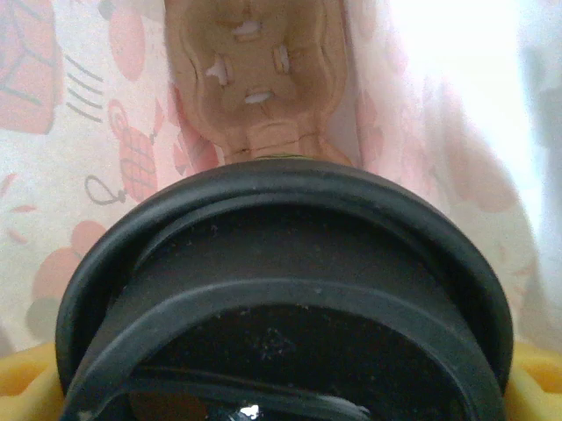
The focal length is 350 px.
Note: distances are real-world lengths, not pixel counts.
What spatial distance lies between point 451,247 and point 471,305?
1.6cm

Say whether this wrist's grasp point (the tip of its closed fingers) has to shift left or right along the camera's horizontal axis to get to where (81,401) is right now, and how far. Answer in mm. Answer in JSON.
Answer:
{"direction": "left", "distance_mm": 34}

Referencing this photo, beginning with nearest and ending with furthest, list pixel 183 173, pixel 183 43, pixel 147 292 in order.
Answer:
pixel 147 292, pixel 183 43, pixel 183 173

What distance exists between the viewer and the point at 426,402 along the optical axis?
2.36 inches

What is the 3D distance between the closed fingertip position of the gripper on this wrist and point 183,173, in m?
0.13

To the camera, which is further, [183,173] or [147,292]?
[183,173]

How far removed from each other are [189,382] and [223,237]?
2.4 cm

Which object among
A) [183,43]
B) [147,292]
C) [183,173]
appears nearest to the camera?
[147,292]

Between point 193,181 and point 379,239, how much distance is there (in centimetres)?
3.4

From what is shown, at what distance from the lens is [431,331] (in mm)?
52

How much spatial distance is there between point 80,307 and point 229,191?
38 mm

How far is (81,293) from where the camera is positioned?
0.213ft

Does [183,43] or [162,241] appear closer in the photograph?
[162,241]

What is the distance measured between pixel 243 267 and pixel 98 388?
0.03m

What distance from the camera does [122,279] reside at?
68 millimetres

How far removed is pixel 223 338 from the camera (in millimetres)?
54

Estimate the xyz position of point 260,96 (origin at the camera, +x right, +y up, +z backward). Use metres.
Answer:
(-0.011, 0.061, -0.178)

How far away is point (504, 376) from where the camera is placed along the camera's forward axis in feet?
0.23

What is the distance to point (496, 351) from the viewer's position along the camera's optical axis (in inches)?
2.75

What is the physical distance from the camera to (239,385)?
0.06 m

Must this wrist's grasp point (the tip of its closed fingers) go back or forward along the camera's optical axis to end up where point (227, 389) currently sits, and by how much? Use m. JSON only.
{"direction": "back", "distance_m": 0.038}

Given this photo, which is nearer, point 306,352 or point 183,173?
point 306,352

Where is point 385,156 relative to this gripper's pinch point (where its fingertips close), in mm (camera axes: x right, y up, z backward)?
(55, 66, -90)

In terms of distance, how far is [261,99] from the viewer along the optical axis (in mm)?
178

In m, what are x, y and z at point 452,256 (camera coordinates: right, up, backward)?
(0.031, -0.008, -0.062)

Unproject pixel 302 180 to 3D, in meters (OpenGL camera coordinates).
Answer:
(0.004, 0.006, -0.058)

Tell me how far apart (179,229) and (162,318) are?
18 millimetres
